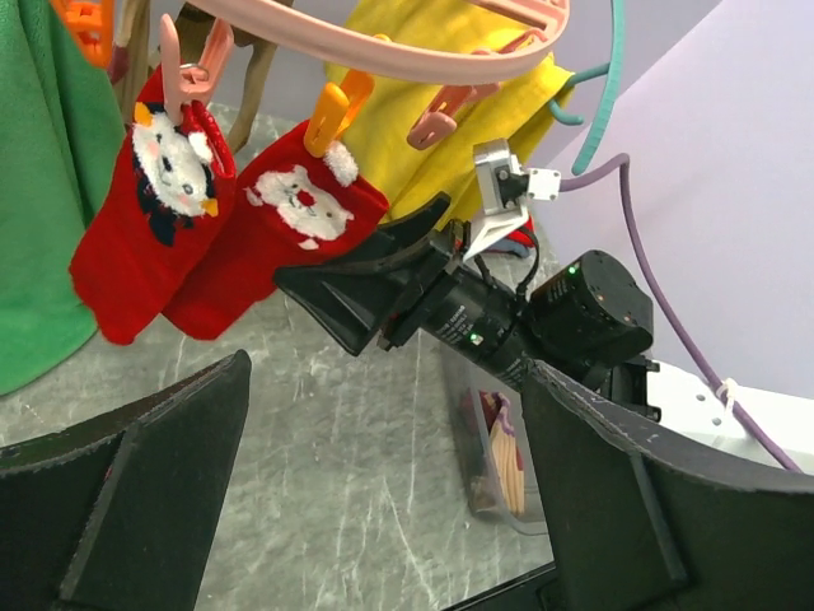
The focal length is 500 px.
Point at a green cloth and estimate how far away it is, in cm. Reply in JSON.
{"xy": [60, 120], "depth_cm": 32.6}
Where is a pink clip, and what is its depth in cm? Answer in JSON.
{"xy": [191, 82], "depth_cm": 24.1}
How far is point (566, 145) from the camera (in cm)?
103.6
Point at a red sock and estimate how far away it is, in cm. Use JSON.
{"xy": [171, 196], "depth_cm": 27.3}
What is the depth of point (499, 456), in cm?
63.0
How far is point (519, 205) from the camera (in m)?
0.305
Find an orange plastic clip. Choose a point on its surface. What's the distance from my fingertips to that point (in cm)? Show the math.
Where the fingertips would meet: at (385, 368), depth ≈ 14.9 cm
Orange plastic clip: at (340, 102), depth ≈ 24.6 cm
Forward = object depth - fingertip depth = 24.6 - 14.9 = 9.7 cm
Right of the fingertips ≈ -2.6 cm
Down from the fingertips ≈ -12.0 cm
Total distance = sqrt(forward^2 + right^2 + down^2) = sqrt(9.7^2 + (-2.6)^2 + (-12.0)^2) = 15.6 cm
